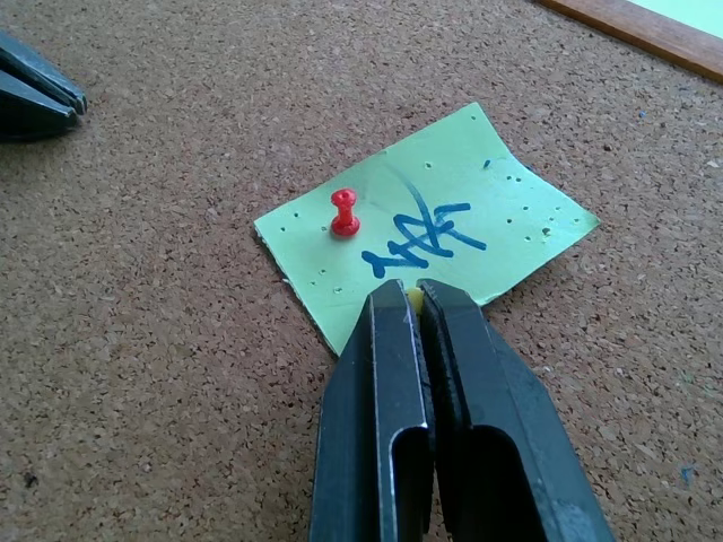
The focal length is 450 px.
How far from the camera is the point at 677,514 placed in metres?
0.09

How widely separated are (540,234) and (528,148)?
32 mm

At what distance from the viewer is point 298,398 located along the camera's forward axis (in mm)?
100

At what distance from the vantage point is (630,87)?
14.2cm

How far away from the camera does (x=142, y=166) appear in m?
0.13

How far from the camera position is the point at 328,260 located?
115 millimetres

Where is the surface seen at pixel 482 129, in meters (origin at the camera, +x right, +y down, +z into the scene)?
(0.039, -0.043, 0.134)

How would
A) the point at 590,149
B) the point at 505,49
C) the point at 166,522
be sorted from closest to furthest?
1. the point at 166,522
2. the point at 590,149
3. the point at 505,49

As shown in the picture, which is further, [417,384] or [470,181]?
[470,181]

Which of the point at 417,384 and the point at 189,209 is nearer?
the point at 417,384

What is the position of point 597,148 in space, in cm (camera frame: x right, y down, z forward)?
(7.2, -3.6, 13.1)

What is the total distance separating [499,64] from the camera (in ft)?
0.49

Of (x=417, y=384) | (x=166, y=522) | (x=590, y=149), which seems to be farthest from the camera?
(x=590, y=149)

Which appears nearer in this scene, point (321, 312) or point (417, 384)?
point (417, 384)

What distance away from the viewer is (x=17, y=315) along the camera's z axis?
0.359ft

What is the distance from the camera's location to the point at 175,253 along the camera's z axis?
0.384 ft

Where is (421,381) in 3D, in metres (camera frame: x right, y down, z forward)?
(0.010, 0.016, 0.064)

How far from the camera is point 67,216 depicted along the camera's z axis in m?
0.12

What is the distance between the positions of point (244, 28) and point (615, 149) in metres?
0.13

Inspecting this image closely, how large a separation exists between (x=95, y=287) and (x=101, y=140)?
0.05m

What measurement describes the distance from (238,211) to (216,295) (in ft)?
0.08

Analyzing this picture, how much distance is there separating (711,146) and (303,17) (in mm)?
140
